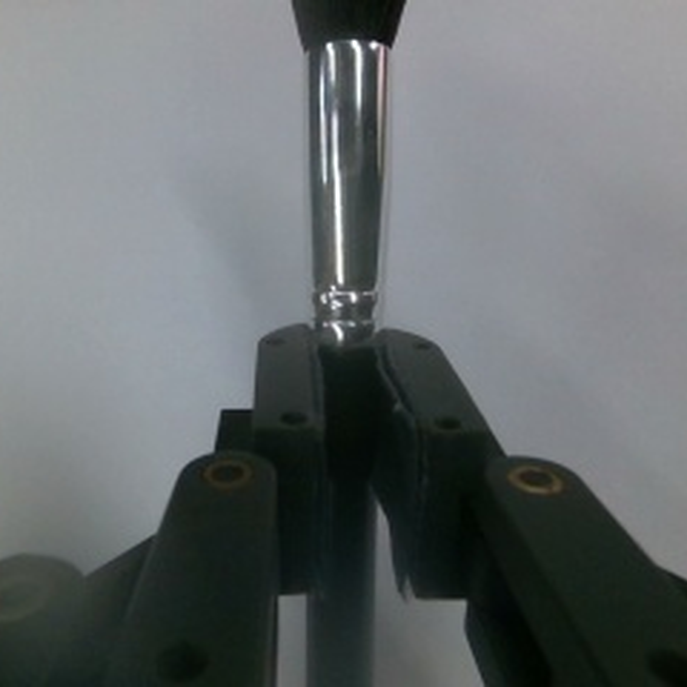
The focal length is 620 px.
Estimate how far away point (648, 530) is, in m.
0.139
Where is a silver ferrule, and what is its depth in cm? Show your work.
Pixel: (344, 64)
Endpoints: (347, 41), (347, 342)
Size in the image = 342 - 41 = 301 px
Real size ≈ 3.8 cm
Distance from the camera = focal length · real size / size in the image = 620 · 3.8 / 301 = 7.8 cm
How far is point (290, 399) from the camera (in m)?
0.076
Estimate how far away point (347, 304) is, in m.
0.083
